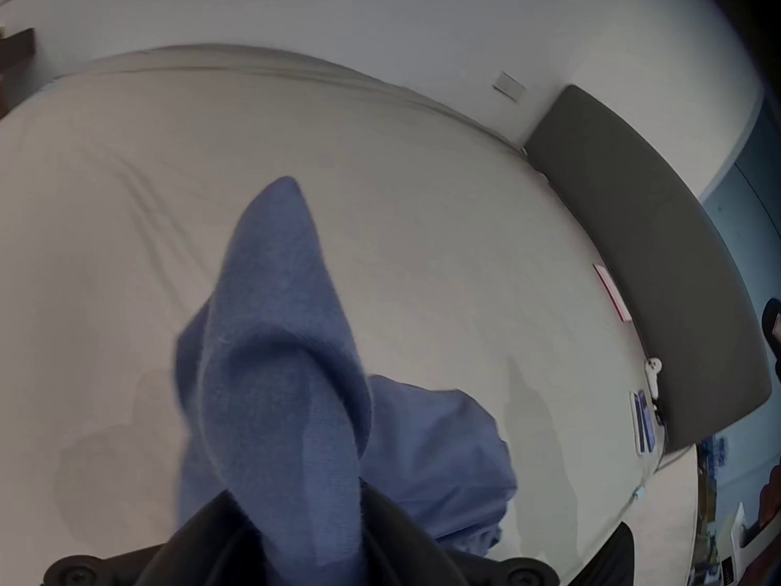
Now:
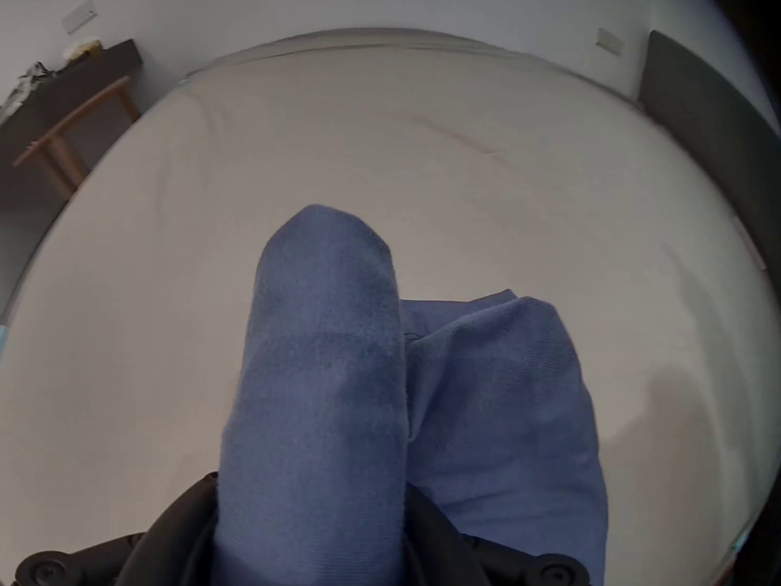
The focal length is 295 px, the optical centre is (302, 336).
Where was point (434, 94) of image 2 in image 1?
[170, 136]
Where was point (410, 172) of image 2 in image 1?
[48, 245]
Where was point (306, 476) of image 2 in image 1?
moved
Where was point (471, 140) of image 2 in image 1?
[134, 198]
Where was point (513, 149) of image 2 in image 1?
[173, 204]
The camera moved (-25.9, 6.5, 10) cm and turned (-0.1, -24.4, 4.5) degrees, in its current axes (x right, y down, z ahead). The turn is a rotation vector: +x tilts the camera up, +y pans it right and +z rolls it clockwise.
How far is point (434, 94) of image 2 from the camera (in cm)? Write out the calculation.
In image 1: (170, 136)
Lens distortion: too large to triangulate
Estimated depth: about 31.5 cm
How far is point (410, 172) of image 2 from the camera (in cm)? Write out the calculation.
In image 1: (48, 245)
Lens distortion: too large to triangulate
Estimated depth: about 22.7 cm
